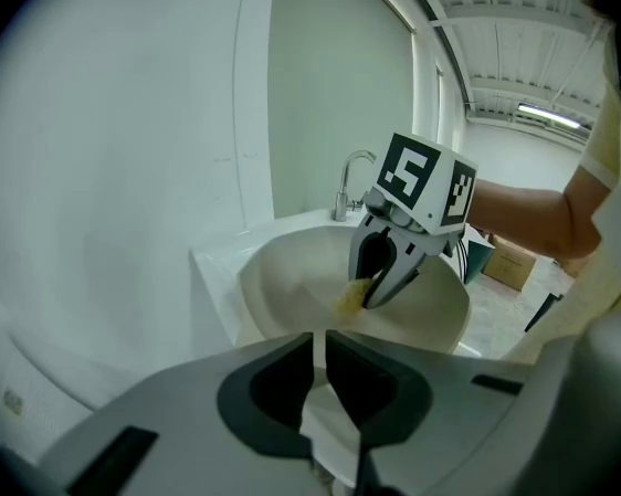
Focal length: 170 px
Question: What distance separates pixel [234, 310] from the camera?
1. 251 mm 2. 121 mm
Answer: 1. 251 mm

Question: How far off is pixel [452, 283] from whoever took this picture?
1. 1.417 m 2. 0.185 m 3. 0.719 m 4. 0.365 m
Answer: 2. 0.185 m

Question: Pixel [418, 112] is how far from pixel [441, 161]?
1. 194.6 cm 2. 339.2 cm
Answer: 1. 194.6 cm

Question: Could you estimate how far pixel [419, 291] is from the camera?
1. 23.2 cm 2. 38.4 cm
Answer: 1. 23.2 cm

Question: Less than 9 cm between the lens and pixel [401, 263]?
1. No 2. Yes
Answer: 1. No

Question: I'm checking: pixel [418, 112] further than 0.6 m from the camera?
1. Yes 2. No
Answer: 1. Yes

